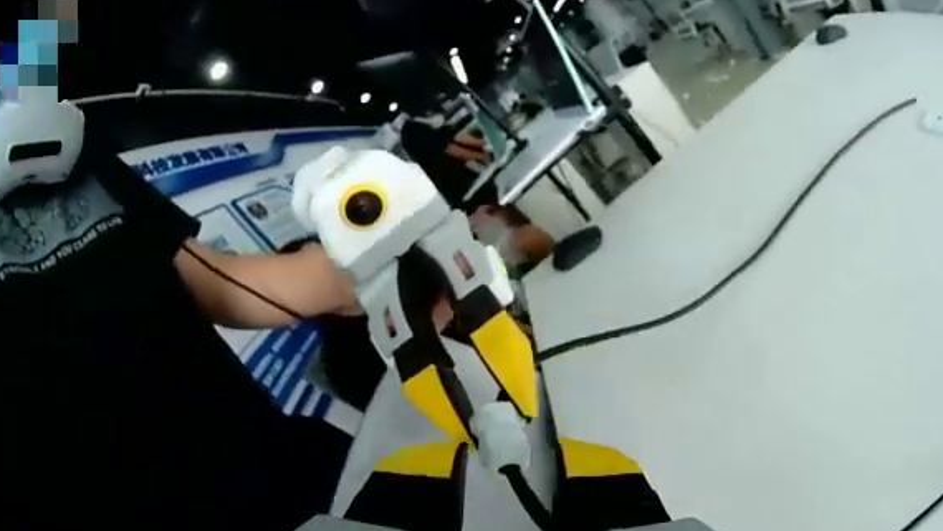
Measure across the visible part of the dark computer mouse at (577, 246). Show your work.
Physical span ≈ 9.1 cm
Opposite edges: (553, 263), (600, 232)
Span in pixels = √((600 − 553)² + (263 − 232)²) = 56 px
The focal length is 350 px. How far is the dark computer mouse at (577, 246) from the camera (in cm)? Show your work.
Depth = focal length × physical span / span in pixels = 350 × 9.1 / 56 = 56.9 cm
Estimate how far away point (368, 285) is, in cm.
19.9
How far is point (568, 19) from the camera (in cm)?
405.0
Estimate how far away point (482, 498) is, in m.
0.27
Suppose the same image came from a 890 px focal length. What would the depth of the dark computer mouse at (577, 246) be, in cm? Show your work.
Depth = focal length × physical span / span in pixels = 890 × 9.1 / 56 = 144.6 cm
